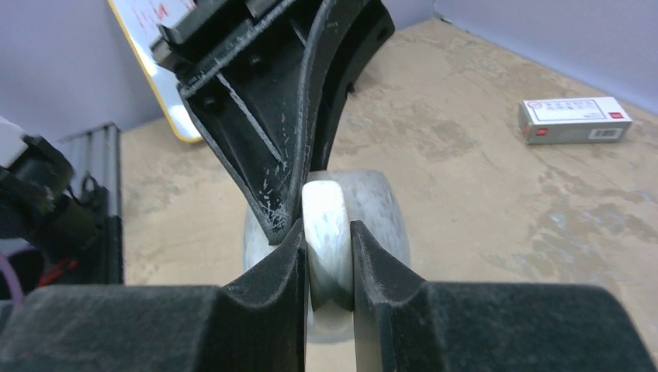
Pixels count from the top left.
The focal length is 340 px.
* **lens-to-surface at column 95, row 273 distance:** 39.2 centimeters
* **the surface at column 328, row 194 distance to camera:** 12.4 centimeters
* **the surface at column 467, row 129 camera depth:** 48.3 centimeters
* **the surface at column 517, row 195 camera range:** 39.1 centimeters
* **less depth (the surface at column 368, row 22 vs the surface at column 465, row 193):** the surface at column 368, row 22
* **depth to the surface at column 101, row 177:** 52.9 centimeters
